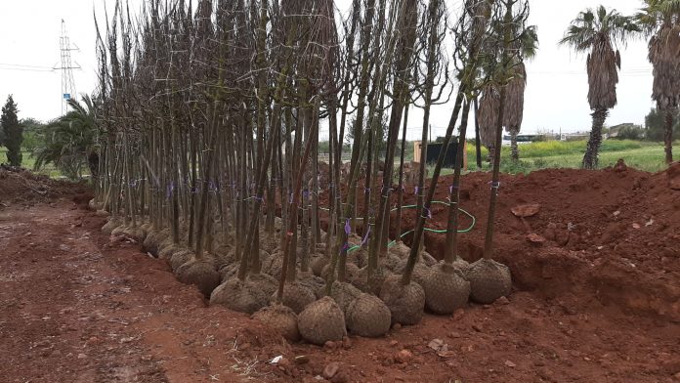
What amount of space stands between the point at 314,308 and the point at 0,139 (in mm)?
30488

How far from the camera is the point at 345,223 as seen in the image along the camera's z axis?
443 centimetres

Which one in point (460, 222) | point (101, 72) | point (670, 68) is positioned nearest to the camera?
point (460, 222)

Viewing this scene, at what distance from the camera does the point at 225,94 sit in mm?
5781

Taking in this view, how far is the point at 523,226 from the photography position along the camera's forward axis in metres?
7.66

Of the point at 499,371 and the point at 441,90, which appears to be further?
the point at 441,90

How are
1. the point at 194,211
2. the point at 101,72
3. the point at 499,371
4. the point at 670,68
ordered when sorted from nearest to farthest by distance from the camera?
the point at 499,371 → the point at 194,211 → the point at 101,72 → the point at 670,68

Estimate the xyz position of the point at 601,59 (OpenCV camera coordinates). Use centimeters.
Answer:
(891, -451, 1748)

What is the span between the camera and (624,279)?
500cm

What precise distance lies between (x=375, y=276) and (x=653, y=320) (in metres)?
2.59

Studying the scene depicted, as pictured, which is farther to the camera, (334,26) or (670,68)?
(670,68)

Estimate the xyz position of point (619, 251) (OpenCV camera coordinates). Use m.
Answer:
(3.17, 0.68, 5.81)

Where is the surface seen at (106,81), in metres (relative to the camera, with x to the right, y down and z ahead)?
(-4.80, -2.25, 10.52)

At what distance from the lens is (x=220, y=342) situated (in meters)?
3.86

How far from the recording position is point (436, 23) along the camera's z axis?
215 inches

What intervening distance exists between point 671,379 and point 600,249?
8.78 ft

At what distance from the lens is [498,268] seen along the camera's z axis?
545 centimetres

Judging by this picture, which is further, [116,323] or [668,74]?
[668,74]

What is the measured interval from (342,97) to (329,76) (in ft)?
2.47

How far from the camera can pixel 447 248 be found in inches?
203

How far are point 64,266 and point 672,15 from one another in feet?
59.0

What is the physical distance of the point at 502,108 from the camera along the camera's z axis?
5.07 metres

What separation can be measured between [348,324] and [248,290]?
1021 millimetres
